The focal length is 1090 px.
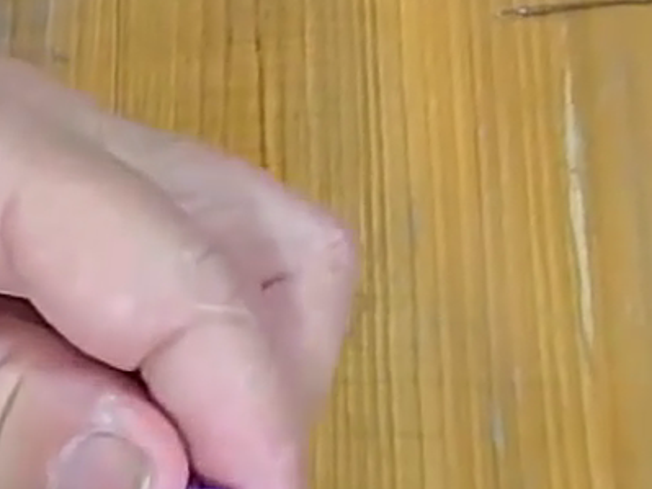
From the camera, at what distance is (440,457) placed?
0.738 feet

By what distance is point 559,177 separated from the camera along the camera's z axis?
24.3 cm

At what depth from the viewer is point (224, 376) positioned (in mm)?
129

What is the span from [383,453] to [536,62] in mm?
97

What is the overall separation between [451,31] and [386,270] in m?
0.059

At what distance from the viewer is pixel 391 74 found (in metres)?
0.250

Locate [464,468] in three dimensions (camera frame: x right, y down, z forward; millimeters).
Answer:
(29, 46, 224)

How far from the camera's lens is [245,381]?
12.9 cm

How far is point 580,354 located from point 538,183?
0.039 meters

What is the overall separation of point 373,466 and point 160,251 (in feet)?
0.360

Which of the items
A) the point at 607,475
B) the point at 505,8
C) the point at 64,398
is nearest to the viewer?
the point at 64,398

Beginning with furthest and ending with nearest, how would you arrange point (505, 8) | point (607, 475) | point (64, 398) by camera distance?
point (505, 8)
point (607, 475)
point (64, 398)

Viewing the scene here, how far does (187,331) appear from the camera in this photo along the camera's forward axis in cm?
12.8

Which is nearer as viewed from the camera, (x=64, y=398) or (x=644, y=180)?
(x=64, y=398)

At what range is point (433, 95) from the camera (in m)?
0.248

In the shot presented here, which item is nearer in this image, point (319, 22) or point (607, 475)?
point (607, 475)

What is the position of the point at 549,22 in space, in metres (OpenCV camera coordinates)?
(0.053, -0.053, 0.253)

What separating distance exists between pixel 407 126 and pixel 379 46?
21mm

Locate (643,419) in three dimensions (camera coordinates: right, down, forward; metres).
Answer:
(0.067, 0.037, 0.228)

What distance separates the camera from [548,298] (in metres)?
0.236

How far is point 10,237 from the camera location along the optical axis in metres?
0.128

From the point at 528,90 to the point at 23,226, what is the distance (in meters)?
0.151

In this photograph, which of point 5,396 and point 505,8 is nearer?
point 5,396
